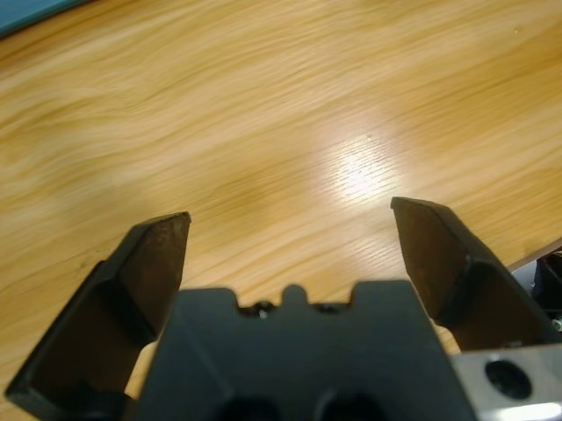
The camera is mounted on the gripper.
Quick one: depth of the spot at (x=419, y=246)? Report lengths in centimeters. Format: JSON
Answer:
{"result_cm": 9.7}
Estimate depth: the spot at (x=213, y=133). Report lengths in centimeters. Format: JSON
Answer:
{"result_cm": 19.8}
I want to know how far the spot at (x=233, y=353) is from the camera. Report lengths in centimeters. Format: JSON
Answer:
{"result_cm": 4.6}
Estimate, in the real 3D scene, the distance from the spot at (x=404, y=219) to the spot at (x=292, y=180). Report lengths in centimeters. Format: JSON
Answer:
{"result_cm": 11.9}
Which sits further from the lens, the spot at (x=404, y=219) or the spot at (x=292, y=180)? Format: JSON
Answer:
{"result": "spot at (x=292, y=180)"}
